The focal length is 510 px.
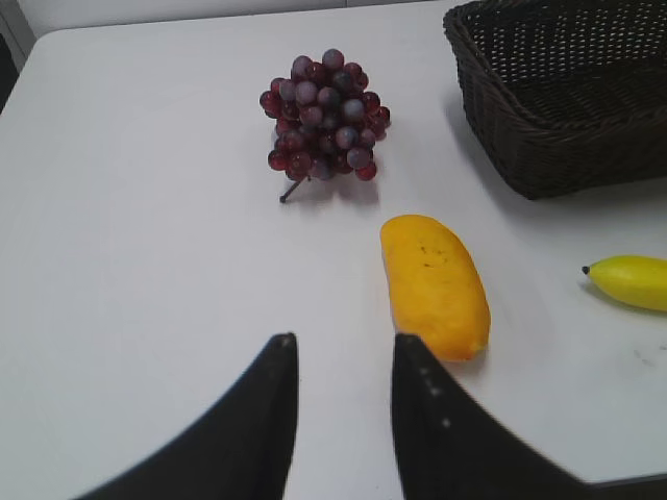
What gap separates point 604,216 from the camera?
41.1 cm

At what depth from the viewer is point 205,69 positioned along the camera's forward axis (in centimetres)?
54.6

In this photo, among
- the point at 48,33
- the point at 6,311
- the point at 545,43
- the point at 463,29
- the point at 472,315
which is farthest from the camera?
the point at 48,33

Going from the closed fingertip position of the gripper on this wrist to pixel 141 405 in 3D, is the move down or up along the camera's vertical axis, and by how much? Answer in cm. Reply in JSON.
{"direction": "down", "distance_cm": 7.1}

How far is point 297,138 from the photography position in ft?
1.29

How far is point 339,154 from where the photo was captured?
0.41m

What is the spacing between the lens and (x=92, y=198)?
427 millimetres

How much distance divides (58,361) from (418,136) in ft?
1.11

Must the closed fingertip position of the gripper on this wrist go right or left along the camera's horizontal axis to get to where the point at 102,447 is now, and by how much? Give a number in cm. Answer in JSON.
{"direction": "left", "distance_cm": 13.9}

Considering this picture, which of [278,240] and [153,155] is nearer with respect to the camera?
[278,240]

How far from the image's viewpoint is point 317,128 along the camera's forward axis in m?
0.39

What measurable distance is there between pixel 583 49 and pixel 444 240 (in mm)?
289

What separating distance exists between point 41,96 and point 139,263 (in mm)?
256

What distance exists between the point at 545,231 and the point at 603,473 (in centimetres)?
17.5

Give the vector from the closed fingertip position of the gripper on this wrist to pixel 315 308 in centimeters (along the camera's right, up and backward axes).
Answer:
(-1.6, -1.8, -24.0)

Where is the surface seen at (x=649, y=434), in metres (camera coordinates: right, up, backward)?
(0.189, -0.121, -0.309)

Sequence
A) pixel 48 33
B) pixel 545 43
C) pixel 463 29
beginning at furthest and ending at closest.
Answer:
pixel 48 33 → pixel 545 43 → pixel 463 29

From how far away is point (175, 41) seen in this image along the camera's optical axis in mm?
582

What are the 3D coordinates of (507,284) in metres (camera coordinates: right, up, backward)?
(0.125, -0.037, -0.371)

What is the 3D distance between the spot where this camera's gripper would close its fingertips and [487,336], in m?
0.21

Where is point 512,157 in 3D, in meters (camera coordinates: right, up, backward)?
(0.135, 0.057, -0.389)

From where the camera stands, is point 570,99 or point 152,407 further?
point 570,99

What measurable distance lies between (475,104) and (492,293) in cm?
15.9

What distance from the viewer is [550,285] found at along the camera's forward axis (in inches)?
14.59

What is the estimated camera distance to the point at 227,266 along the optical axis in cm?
38.2

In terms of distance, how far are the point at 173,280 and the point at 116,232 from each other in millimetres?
70

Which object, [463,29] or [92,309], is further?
[463,29]
